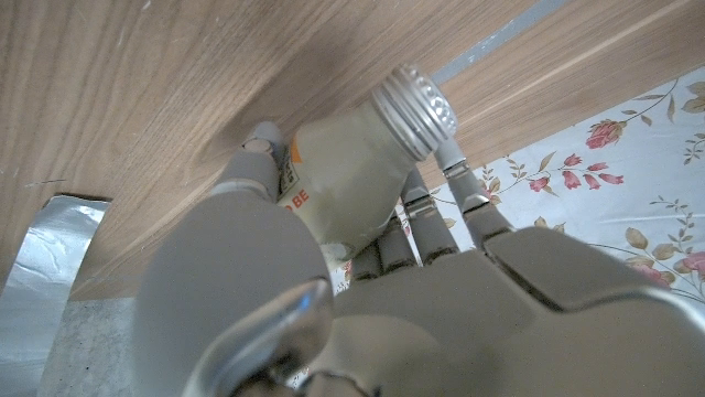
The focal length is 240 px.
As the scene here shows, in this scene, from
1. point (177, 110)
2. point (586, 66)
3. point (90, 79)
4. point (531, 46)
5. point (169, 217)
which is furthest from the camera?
point (169, 217)

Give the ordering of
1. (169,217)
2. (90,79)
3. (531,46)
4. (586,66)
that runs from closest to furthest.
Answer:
(90,79) → (531,46) → (586,66) → (169,217)

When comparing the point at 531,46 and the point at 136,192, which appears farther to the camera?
the point at 136,192

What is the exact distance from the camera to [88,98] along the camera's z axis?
0.590ft

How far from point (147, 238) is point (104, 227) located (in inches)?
2.60

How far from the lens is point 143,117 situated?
0.204m

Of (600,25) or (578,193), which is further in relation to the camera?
(578,193)

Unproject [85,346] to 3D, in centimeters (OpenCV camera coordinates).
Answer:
(-66.4, 33.1, 62.3)

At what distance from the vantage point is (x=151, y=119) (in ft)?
0.680

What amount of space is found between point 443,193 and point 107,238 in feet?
1.870

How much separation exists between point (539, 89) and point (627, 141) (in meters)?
0.192

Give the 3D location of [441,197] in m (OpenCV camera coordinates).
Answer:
(0.185, -0.012, 0.481)

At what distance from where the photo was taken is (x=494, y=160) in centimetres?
43.6

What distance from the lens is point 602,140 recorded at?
1.206 feet

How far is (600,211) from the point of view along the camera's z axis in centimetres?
34.8

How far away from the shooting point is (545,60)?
9.75 inches

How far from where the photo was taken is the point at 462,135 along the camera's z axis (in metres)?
0.338

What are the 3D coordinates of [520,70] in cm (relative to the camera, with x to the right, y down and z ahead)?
(17.9, -12.7, 25.3)

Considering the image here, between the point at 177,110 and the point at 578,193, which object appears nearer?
the point at 177,110

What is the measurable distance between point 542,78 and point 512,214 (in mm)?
205

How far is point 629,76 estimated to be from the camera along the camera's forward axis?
0.307 meters

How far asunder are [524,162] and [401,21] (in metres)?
0.352

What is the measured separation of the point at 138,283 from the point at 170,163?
534 mm
